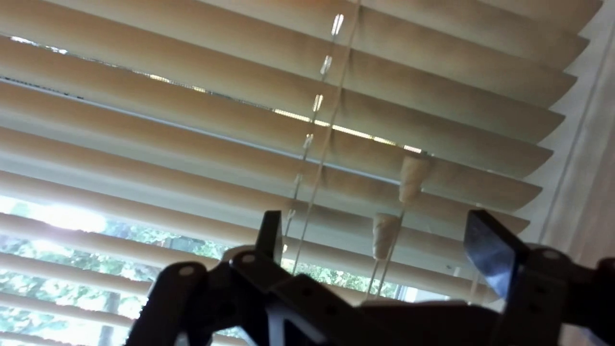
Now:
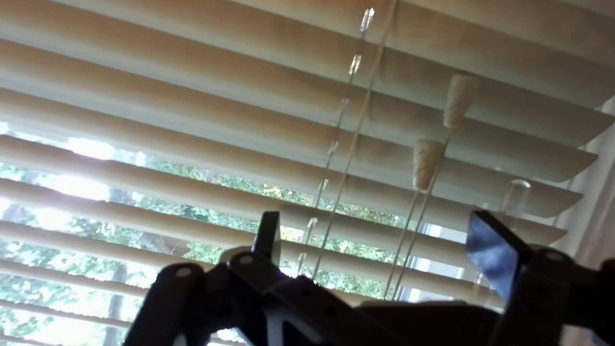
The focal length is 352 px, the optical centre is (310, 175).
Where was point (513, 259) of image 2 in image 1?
on the gripper
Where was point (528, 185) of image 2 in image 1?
hidden
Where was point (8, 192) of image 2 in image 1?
out of view
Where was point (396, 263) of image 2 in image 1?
hidden
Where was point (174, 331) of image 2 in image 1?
on the gripper
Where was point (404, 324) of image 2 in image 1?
on the gripper
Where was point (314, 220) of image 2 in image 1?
hidden
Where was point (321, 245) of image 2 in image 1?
hidden
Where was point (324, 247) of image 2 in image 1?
hidden
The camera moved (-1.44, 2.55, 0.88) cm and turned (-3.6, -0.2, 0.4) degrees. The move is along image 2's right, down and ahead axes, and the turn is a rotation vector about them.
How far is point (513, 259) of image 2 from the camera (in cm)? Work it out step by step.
In image 1: it moves with the camera, so can't triangulate
Estimated depth ≈ 12.6 cm
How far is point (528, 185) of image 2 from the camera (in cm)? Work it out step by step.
In image 1: hidden, so can't triangulate
Estimated depth ≈ 19.2 cm
